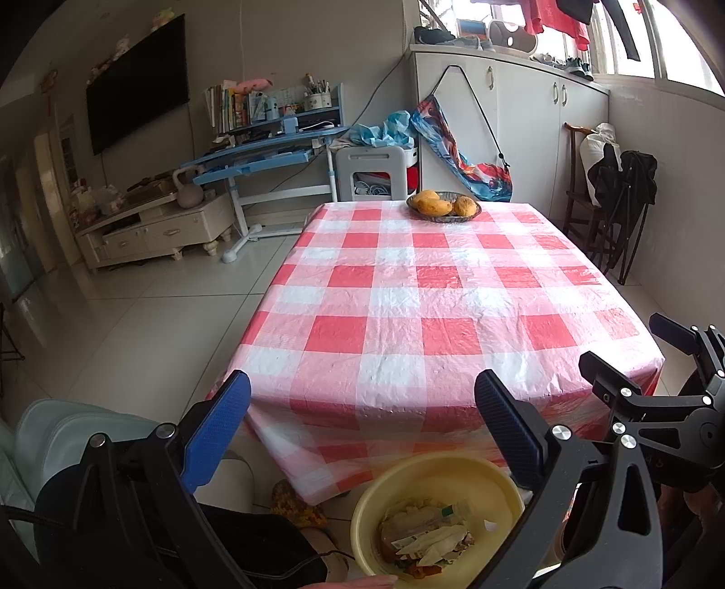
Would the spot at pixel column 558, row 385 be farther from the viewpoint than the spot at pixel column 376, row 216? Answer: no
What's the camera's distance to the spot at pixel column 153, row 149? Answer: about 138.7cm
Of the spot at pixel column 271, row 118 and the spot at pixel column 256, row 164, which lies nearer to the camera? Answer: the spot at pixel column 256, row 164
